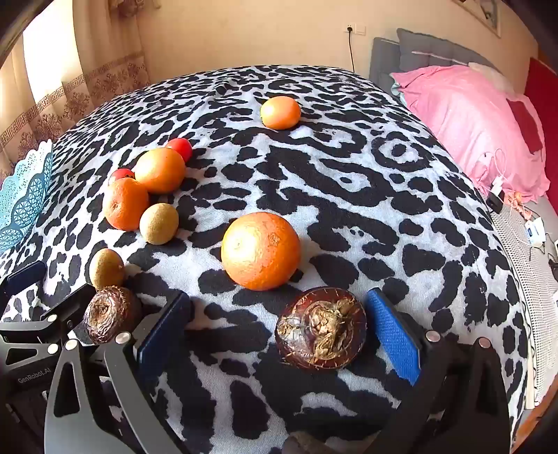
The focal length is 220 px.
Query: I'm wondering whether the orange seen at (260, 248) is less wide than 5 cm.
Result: yep
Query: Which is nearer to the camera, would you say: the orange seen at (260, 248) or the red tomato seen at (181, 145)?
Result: orange
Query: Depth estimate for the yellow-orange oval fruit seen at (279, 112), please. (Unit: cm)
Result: 18.9
